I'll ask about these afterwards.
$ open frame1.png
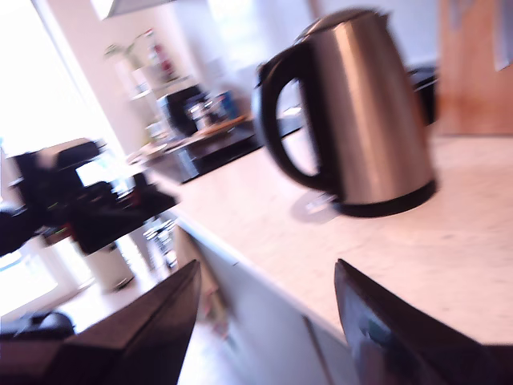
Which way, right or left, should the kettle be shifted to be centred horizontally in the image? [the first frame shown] left
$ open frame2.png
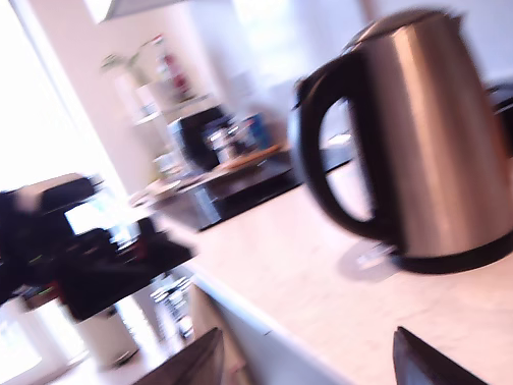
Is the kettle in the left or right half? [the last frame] right
